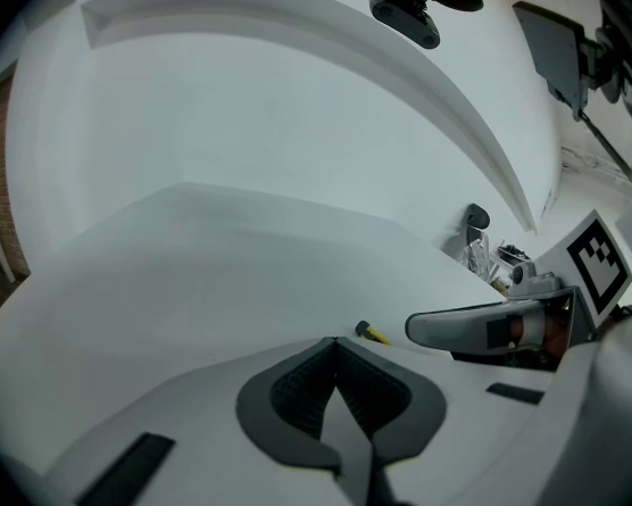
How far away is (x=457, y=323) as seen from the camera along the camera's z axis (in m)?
0.094

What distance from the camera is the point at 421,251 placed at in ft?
1.624

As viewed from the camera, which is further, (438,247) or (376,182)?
(438,247)

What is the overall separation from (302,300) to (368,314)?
0.276ft

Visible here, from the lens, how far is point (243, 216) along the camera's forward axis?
38.5 cm

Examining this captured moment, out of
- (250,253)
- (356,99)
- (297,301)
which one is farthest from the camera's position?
(356,99)

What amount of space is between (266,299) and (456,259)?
66.16 inches

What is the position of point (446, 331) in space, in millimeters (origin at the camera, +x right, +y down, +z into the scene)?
(96, 59, 100)

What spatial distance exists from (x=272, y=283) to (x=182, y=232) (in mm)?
199

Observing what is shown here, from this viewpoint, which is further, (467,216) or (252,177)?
(467,216)

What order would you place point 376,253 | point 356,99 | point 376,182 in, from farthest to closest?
point 376,182
point 356,99
point 376,253

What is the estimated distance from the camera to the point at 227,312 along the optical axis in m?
0.158

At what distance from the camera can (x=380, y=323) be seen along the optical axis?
190 mm

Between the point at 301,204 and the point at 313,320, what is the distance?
52.5 cm

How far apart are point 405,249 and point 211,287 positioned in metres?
0.481

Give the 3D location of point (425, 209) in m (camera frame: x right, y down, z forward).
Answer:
(0.656, -0.265, 0.897)

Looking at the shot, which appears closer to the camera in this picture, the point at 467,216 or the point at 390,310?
the point at 390,310

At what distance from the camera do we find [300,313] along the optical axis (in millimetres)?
181

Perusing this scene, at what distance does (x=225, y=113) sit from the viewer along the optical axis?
48.1 centimetres

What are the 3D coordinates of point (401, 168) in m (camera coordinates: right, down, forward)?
(0.420, -0.424, 0.741)

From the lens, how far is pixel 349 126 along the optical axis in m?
0.602

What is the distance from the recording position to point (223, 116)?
0.485 metres

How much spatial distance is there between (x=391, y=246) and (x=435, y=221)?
0.780m
